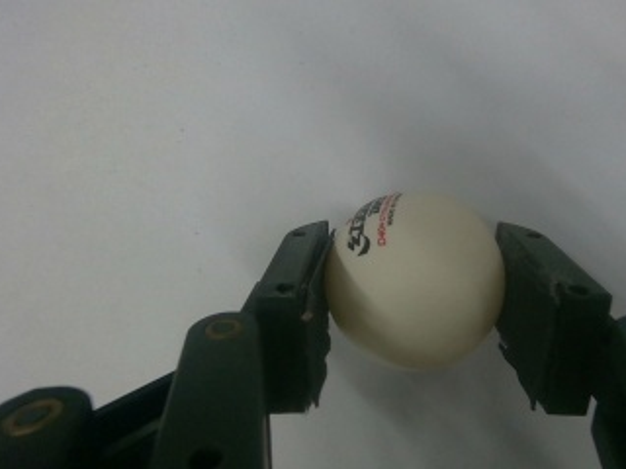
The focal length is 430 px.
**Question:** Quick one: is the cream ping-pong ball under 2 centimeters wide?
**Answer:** nope

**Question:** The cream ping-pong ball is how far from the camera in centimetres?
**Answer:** roughly 6.9 centimeters

